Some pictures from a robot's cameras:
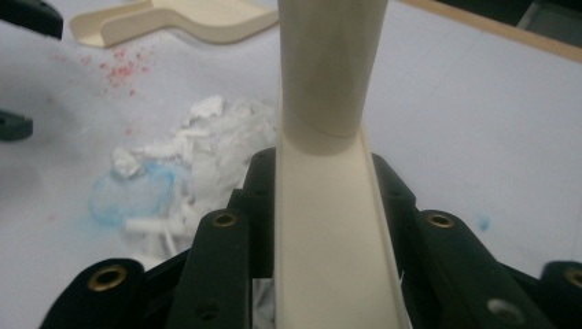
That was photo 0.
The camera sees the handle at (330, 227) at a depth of 8 cm.
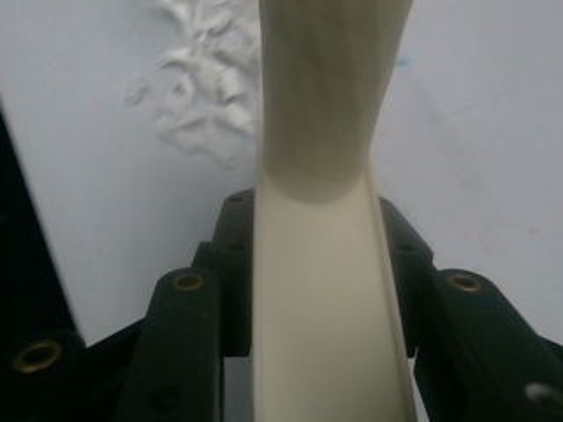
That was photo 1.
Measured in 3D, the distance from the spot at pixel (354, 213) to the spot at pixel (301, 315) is 3 cm.
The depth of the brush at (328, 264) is 8 cm.
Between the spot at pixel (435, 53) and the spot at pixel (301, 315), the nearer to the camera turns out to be the spot at pixel (301, 315).
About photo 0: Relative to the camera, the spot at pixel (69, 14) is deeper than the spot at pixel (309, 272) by 24 cm.
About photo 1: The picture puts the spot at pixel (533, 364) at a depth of 5 cm.
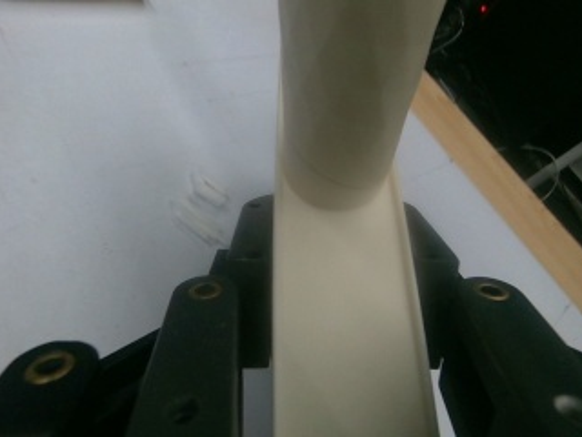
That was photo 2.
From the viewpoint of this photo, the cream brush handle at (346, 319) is 7 cm away.
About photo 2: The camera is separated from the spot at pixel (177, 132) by 20 cm.
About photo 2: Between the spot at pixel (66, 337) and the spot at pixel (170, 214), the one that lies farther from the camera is the spot at pixel (170, 214).
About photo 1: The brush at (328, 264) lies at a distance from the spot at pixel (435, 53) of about 23 cm.
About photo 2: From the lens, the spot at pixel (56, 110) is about 18 cm away.
